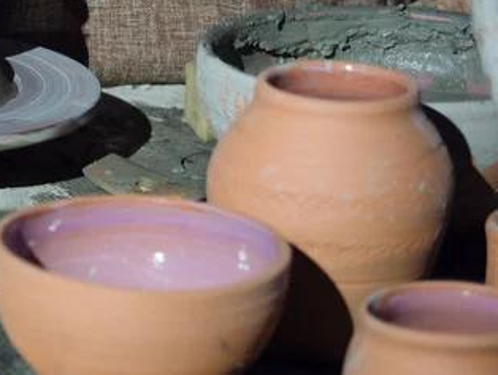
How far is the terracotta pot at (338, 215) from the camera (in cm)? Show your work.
Edges: (329, 61), (329, 360)
True span ≈ 16.1 cm
Span in pixels = 360 − 61 = 299 px
Focal length ≈ 2450 px
Distance from the camera = focal length × true span / span in pixels = 2450 × 16.1 / 299 = 131.9 cm
